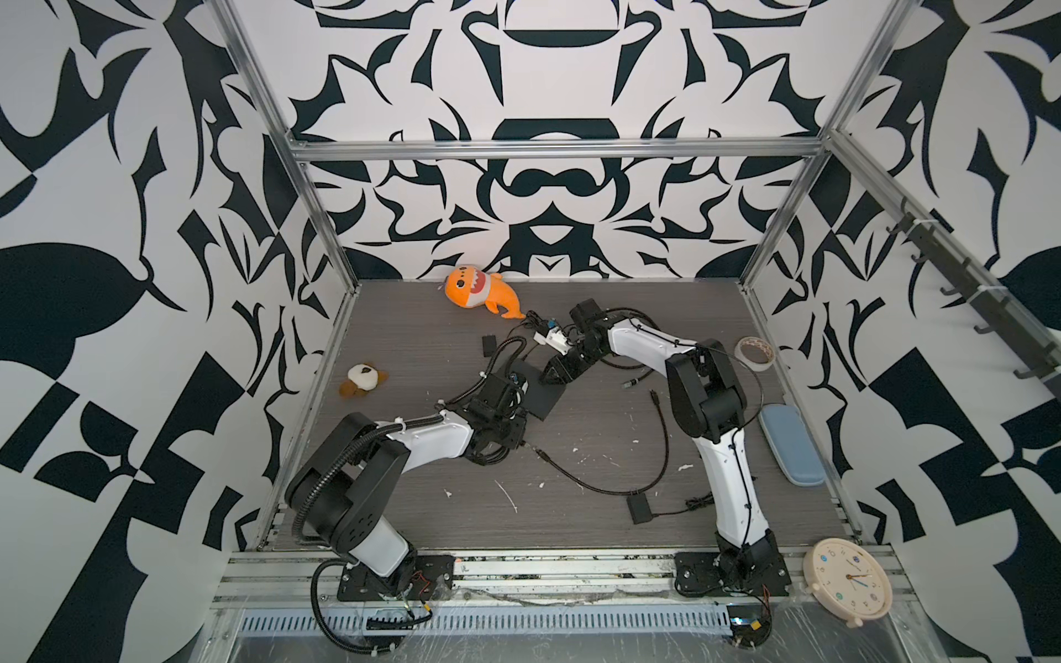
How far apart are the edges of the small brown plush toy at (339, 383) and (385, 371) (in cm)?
10.6
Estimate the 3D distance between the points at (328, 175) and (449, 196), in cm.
29.0
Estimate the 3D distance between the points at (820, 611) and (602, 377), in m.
0.577
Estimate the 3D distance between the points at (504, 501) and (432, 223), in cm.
73.0
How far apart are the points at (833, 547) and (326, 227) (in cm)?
132.6
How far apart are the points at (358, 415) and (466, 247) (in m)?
0.753
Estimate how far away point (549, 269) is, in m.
1.267
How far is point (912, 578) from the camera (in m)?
0.752
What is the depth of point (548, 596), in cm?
74.3
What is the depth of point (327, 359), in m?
1.124
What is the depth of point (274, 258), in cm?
93.2
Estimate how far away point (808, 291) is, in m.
1.028
